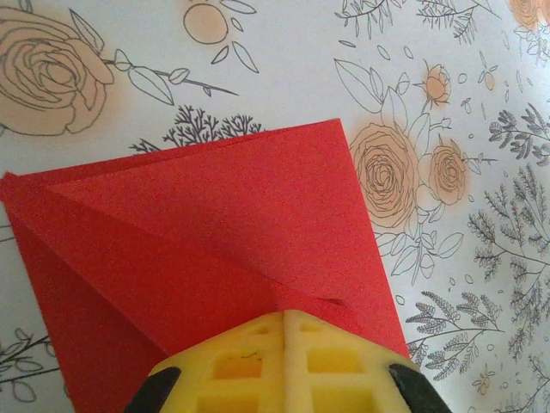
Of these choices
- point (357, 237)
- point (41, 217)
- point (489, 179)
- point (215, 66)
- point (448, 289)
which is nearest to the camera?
point (41, 217)

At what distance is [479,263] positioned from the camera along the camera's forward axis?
15.6 centimetres

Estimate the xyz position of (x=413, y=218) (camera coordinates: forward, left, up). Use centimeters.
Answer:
(13.2, -5.4, -0.5)

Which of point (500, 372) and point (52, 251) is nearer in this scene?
point (52, 251)

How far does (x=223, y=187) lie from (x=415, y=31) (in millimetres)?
113

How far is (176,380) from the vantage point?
0.061 m

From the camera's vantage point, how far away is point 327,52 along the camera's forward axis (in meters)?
0.113

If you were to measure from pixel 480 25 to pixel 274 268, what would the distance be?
17.0 cm

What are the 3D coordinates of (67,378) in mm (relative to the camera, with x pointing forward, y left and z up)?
(68, 44, -35)

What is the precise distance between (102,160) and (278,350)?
0.057 metres

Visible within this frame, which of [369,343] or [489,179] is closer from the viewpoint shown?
[369,343]

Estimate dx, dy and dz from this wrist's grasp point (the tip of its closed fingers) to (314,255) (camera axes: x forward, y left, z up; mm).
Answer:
(6, -9, 20)

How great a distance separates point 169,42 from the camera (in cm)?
8.5

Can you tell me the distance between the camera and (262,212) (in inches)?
3.55

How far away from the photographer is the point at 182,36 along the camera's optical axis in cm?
8.6

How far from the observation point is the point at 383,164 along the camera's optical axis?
0.124m

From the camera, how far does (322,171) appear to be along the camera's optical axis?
0.104m

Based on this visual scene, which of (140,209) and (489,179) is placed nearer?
(140,209)

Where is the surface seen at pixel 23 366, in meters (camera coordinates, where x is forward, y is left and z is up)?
(0.066, 0.050, -0.032)

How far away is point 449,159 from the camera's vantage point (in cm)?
14.7

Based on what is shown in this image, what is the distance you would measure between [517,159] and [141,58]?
19.4cm

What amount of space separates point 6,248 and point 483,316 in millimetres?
180

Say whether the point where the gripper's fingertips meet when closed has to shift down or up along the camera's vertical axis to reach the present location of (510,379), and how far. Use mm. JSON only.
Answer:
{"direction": "down", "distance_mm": 51}

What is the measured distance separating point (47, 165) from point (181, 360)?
4.9cm

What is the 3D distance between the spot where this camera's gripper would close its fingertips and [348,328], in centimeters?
2.6

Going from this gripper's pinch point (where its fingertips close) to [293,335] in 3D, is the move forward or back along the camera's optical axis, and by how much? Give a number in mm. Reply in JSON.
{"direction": "back", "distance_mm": 18}

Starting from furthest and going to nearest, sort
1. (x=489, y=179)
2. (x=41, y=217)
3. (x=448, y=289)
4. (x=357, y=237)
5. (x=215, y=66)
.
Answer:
1. (x=489, y=179)
2. (x=448, y=289)
3. (x=357, y=237)
4. (x=215, y=66)
5. (x=41, y=217)
